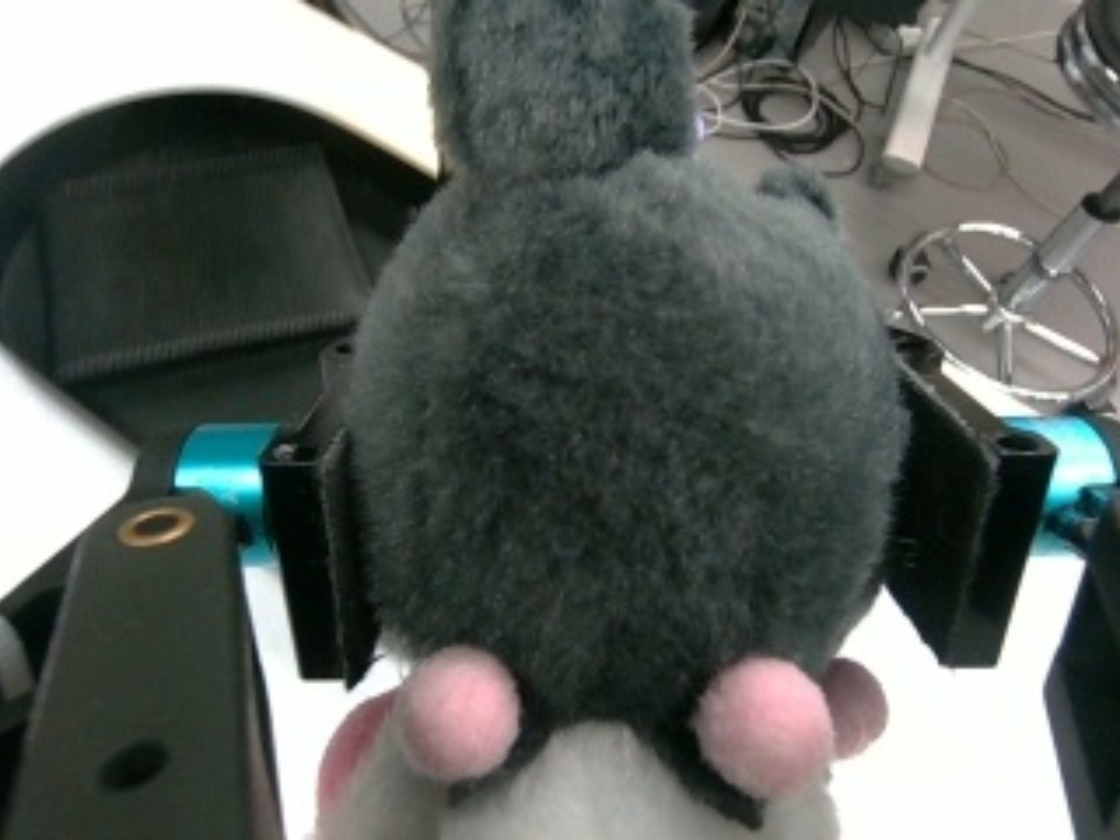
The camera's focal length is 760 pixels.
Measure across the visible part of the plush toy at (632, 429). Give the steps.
Actual size ≈ 5.5 cm
Opposite edges: (348, 408), (899, 449)
Size in the image = √((899 - 348)² + (449 - 408)²) = 553 px
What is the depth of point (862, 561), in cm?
7.4
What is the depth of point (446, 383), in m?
0.07
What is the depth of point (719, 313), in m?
0.06
